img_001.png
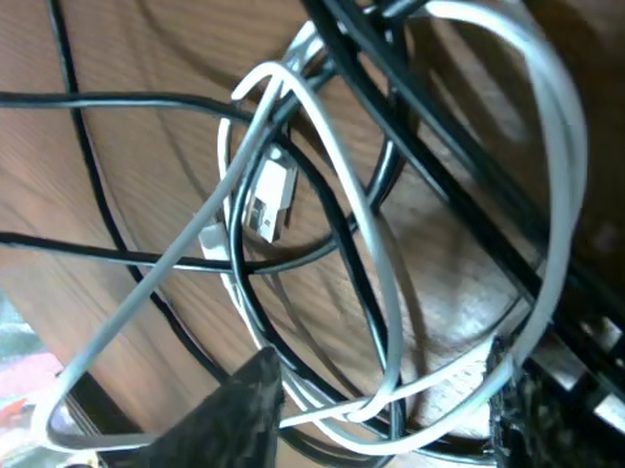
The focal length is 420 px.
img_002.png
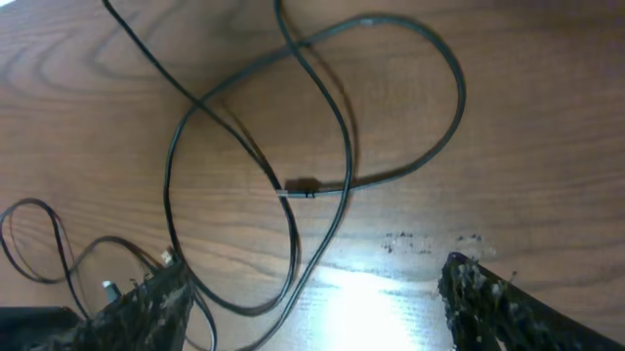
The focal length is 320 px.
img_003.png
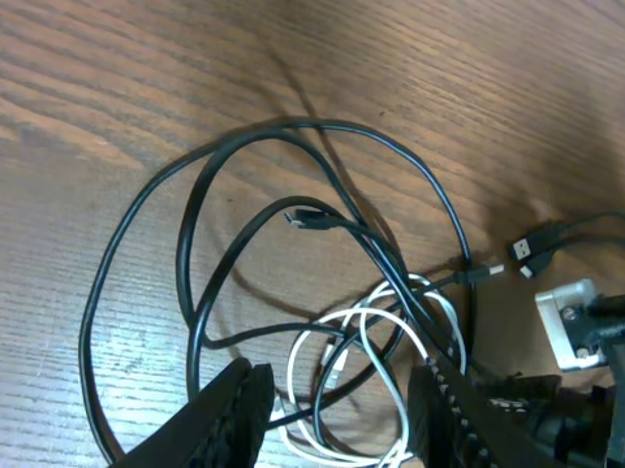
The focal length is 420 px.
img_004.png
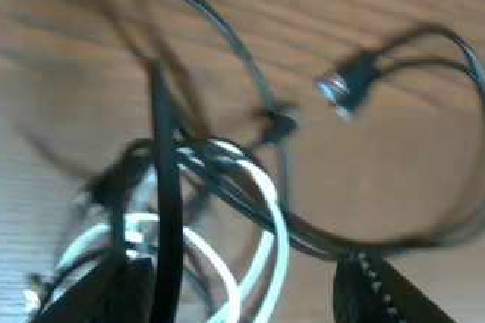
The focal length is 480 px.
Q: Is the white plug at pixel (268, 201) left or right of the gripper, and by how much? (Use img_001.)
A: 3.2 centimetres to the left
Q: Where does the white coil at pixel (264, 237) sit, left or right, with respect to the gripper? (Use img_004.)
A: right
